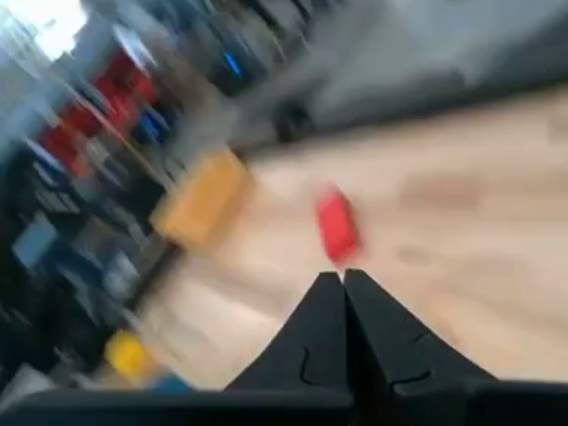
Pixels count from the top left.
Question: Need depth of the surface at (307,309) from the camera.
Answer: Approximately 0.084 m

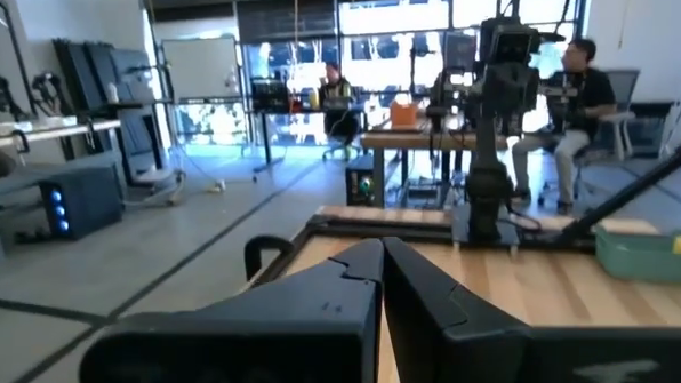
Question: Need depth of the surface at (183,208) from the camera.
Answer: Approximately 3.623 m

